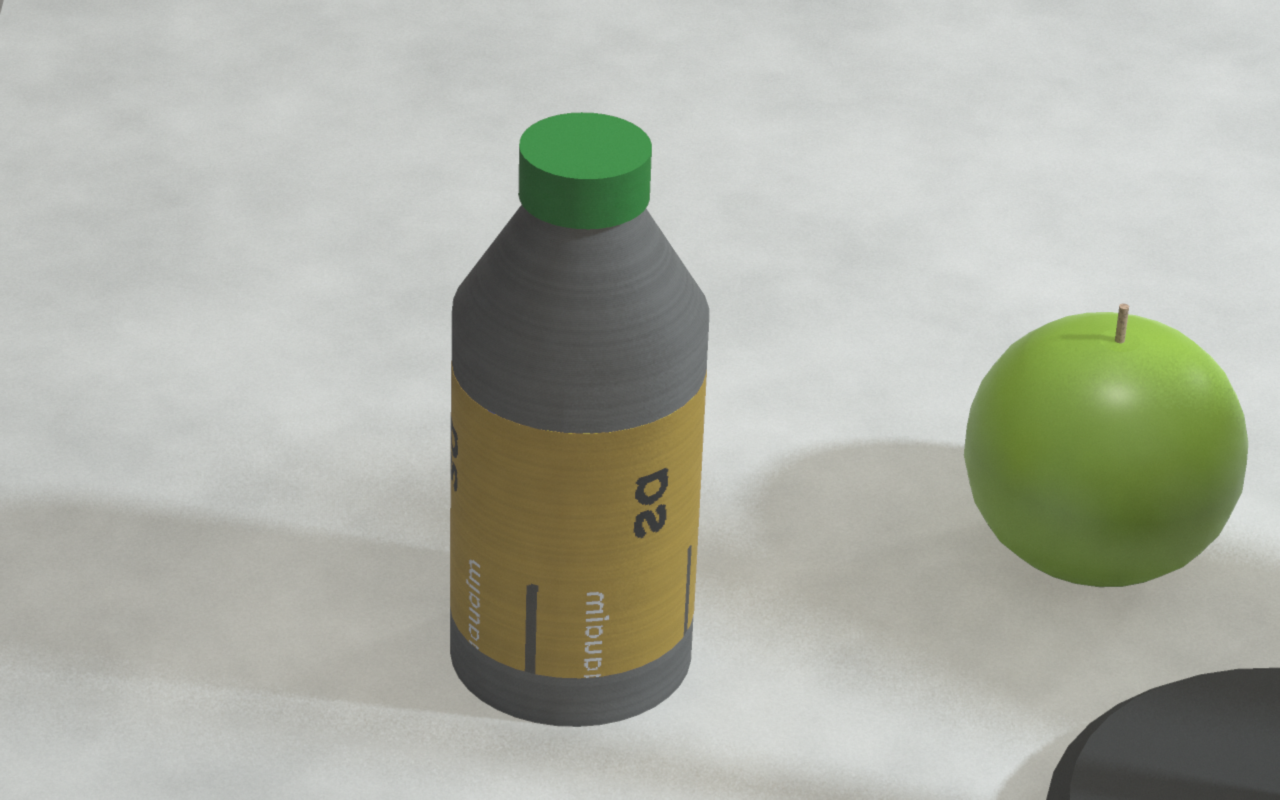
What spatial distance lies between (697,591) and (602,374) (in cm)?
11.8

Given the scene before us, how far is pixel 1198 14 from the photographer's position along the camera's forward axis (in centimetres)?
117.5

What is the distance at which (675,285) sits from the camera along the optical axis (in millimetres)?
816

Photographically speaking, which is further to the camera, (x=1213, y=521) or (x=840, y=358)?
(x=840, y=358)

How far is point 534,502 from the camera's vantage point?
2.703 feet

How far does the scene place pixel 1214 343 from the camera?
1010mm

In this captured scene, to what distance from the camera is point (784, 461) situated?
95.5cm

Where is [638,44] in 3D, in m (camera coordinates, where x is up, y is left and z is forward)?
(0.114, 0.000, 1.145)

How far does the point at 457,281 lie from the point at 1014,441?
0.207 meters

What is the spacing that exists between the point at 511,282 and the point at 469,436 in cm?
4.2

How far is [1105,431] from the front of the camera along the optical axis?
0.872 metres

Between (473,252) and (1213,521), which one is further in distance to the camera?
(473,252)

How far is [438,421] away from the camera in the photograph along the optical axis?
96.5cm

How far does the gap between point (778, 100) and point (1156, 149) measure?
118 millimetres

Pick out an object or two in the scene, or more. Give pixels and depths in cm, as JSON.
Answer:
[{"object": "bottle", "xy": [576, 440], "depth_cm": 81.2}]

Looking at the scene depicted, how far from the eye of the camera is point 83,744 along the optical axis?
2.782 feet

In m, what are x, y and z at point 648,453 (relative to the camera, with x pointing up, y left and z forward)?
(-0.012, -0.002, 0.820)
